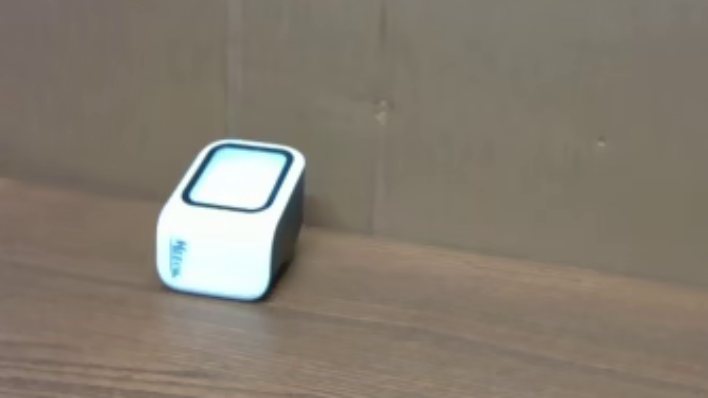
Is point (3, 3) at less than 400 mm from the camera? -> No
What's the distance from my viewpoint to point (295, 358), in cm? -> Close to 45.4 cm.
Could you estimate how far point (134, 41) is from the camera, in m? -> About 0.683 m.
